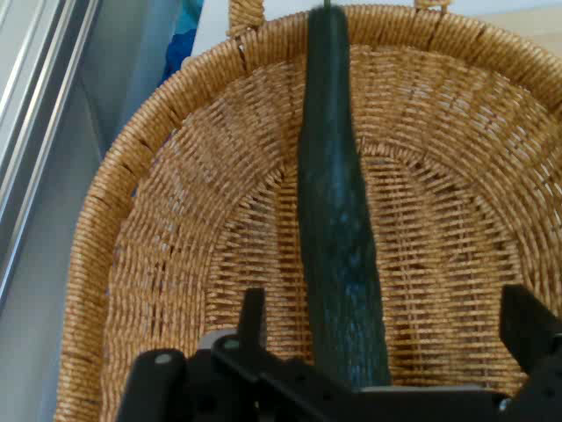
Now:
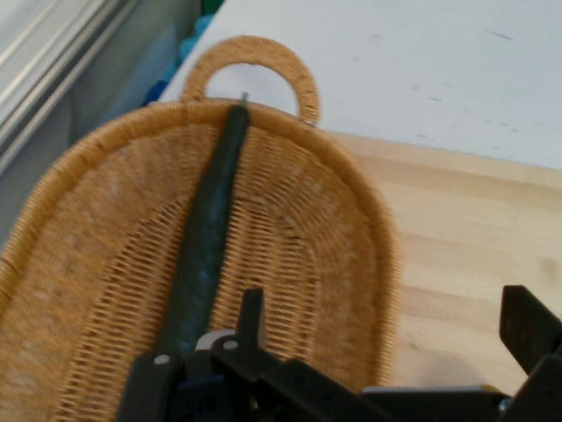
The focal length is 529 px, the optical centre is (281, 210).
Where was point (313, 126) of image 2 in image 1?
[443, 12]
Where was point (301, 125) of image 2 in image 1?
[423, 16]
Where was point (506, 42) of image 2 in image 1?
out of view
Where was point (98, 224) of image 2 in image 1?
[175, 249]
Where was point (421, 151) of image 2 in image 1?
out of view
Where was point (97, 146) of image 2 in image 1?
[139, 144]
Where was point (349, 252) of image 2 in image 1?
[544, 187]
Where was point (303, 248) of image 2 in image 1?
[467, 201]
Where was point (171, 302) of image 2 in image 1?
[318, 341]
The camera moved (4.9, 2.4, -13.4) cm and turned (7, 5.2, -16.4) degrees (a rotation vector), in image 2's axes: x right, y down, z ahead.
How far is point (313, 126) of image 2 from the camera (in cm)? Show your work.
In image 1: (443, 12)
Lens distortion: small
With the camera's turn undone = (443, 12) rotated by (-7, -5.2, 16.4) degrees = (425, 130)
Disparity in x = 425 - 313 = 112 px
Pixels from centre = 425 - 281 = 144 px
Depth = (focal length * move right - pixels from centre * move ahead) / disparity = (529 * 4.9 - 144 * (-13.4)) / 112 = (2592.1 - (-1929.6)) / 112 = 4521.7 / 112 = 40.4 cm
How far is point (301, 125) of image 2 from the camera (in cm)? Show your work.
In image 1: (423, 16)
Lens distortion: small
With the camera's turn undone = (423, 16) rotated by (-7, -5.2, 16.4) degrees = (407, 127)
Disparity in x = 407 - 301 = 106 px
Pixels from centre = 407 - 281 = 126 px
Depth = (focal length * move right - pixels from centre * move ahead) / disparity = (529 * 4.9 - 126 * (-13.4)) / 106 = (2592.1 - (-1688.4)) / 106 = 4280.5 / 106 = 40.4 cm
